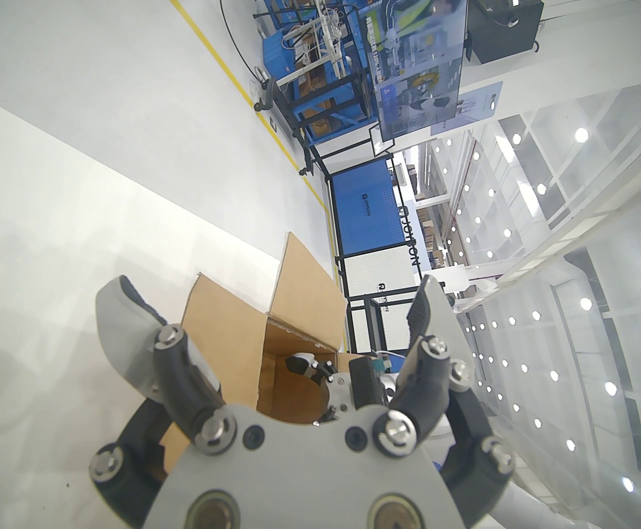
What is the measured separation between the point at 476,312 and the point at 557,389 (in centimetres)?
218.1

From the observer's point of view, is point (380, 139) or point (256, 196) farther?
point (380, 139)

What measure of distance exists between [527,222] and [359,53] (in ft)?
12.025

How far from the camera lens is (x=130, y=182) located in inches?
12.65

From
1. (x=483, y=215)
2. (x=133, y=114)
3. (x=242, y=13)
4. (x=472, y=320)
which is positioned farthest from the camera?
(x=472, y=320)

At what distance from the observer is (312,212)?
3.022 m

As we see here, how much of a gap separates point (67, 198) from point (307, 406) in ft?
1.710

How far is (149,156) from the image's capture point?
3.526 ft

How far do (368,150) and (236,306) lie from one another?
3.822 meters

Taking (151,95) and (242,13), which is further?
(242,13)

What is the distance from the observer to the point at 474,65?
8.282 feet

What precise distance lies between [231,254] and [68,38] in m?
1.198

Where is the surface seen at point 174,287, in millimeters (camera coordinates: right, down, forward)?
(-199, 28, 358)

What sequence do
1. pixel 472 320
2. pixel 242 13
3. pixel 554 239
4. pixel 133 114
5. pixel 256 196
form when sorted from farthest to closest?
1. pixel 472 320
2. pixel 554 239
3. pixel 242 13
4. pixel 256 196
5. pixel 133 114

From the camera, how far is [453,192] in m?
4.967

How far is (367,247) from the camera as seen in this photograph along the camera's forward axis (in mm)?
3356

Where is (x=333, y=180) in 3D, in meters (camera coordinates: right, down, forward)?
(0.441, -1.425, 3.873)

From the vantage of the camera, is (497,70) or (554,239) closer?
(497,70)

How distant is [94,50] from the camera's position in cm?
88.8

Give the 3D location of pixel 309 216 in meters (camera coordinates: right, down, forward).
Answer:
(0.038, -0.623, 2.882)

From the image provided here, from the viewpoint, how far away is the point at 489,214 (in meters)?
4.597

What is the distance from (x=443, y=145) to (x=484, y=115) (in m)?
2.103

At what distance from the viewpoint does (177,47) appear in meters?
1.340
